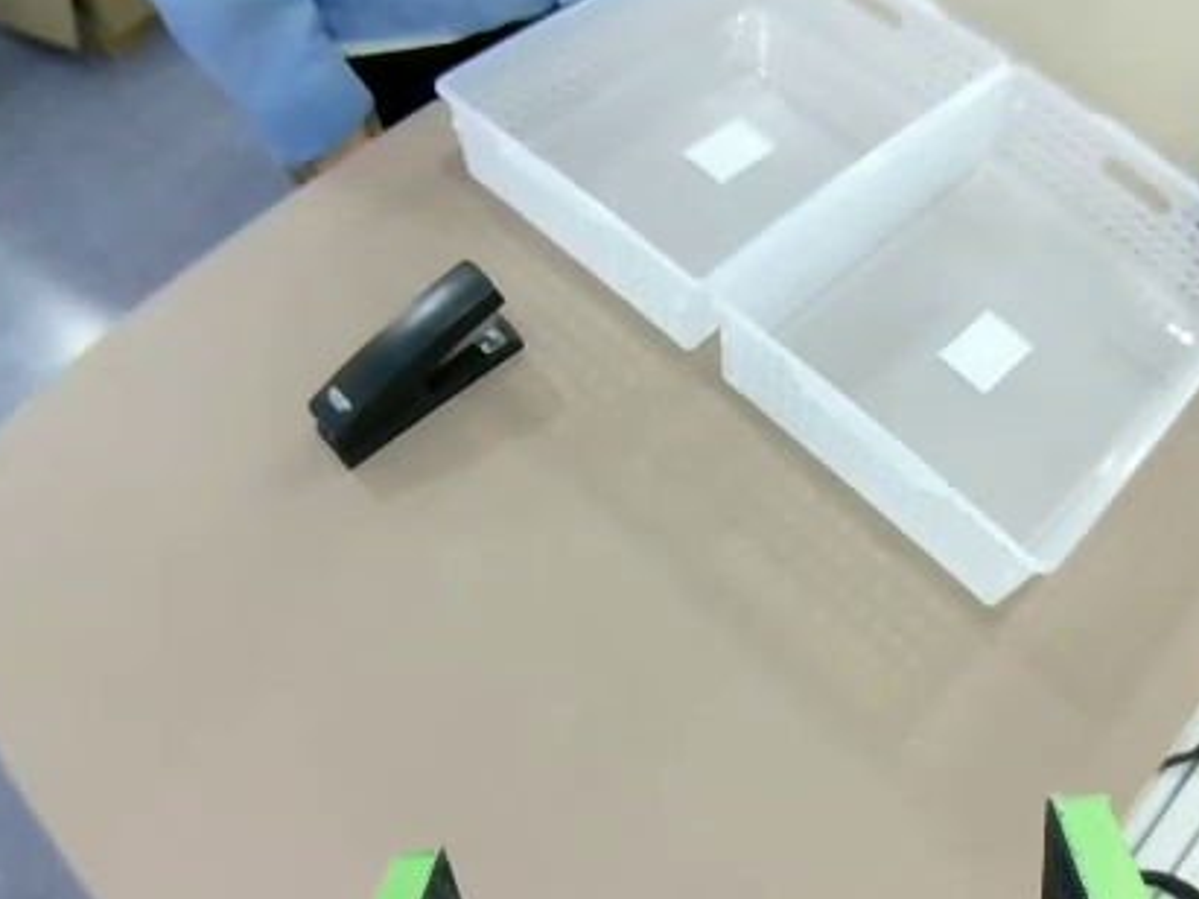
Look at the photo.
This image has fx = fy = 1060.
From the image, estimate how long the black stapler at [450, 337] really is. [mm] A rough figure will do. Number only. 114
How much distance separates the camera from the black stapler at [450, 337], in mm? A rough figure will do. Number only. 521
